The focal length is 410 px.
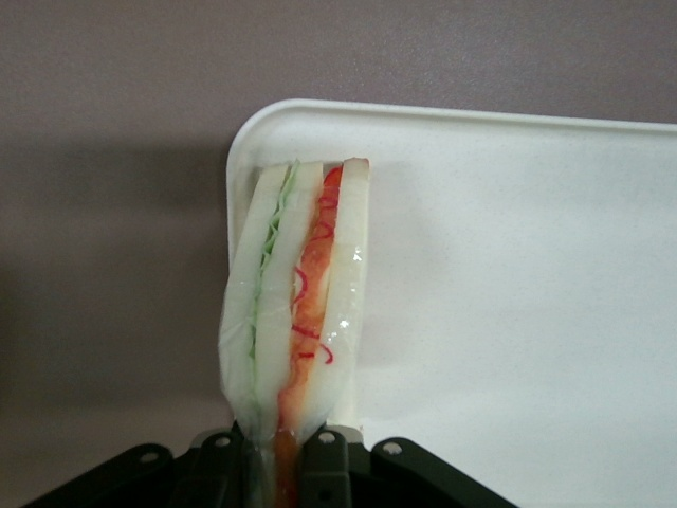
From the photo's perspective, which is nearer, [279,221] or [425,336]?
[279,221]

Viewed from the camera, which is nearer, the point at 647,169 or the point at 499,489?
the point at 647,169

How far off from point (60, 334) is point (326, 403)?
0.606 feet

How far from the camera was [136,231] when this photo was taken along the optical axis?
0.21 meters

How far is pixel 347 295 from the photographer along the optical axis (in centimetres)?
13.6

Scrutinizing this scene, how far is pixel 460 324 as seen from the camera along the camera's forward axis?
0.24 metres

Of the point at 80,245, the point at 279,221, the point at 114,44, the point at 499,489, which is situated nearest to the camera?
the point at 279,221

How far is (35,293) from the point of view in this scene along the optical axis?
0.717ft

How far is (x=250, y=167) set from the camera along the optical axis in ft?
0.66

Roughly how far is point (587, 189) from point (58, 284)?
0.29 meters

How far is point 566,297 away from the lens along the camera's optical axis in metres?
0.24

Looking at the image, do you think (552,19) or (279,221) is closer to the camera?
(279,221)

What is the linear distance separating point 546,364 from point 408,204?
135 millimetres

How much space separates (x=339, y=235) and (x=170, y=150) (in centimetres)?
10.7

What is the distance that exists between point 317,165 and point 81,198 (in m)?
0.12

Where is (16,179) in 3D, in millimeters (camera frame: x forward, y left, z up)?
(200, 159, 39)

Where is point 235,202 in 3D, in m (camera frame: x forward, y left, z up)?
(0.204, 0.053, 0.028)

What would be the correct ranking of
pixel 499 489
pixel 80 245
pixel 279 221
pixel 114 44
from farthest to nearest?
pixel 499 489
pixel 80 245
pixel 114 44
pixel 279 221

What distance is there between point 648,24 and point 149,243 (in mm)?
269

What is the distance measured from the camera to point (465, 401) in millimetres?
253

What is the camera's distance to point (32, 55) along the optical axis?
184mm

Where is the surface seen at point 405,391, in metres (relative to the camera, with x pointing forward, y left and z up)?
(0.247, -0.039, -0.079)

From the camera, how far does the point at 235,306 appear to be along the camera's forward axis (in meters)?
0.14
